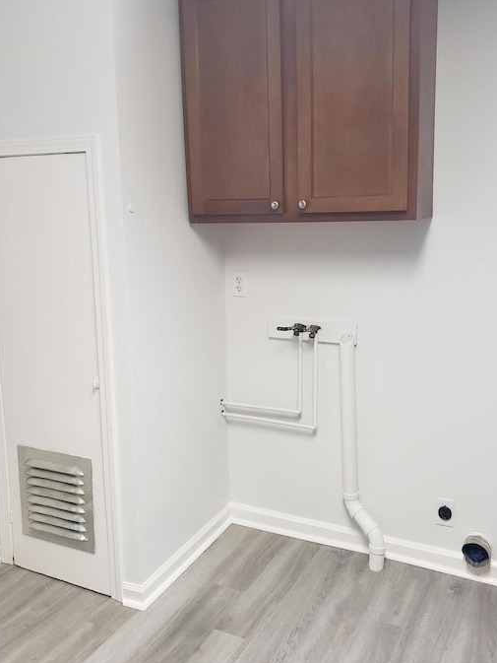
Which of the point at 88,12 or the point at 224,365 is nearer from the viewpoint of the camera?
the point at 88,12

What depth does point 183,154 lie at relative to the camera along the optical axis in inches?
104

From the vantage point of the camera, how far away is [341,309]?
2.79m

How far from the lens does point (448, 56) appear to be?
7.88 feet

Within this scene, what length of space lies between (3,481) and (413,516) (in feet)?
5.79

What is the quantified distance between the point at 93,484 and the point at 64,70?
1.55 metres

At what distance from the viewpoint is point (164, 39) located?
2479 millimetres

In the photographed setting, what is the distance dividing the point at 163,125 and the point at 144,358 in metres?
0.89

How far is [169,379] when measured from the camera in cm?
267

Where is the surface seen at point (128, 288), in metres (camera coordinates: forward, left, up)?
(2.38, 0.43, 0.16)

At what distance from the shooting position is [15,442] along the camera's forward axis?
278 cm

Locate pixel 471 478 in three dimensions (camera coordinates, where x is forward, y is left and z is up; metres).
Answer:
(2.65, -0.90, -0.59)

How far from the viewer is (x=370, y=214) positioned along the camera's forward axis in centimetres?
233

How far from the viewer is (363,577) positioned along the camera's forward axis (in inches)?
108

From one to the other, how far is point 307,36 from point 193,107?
0.52 meters

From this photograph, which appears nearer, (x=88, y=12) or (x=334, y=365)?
(x=88, y=12)

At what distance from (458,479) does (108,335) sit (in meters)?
1.52

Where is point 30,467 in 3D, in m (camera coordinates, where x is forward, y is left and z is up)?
(2.75, 0.91, -0.56)

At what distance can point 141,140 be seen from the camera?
238cm

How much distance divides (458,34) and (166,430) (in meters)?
1.87

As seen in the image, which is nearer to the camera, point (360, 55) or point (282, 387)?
point (360, 55)
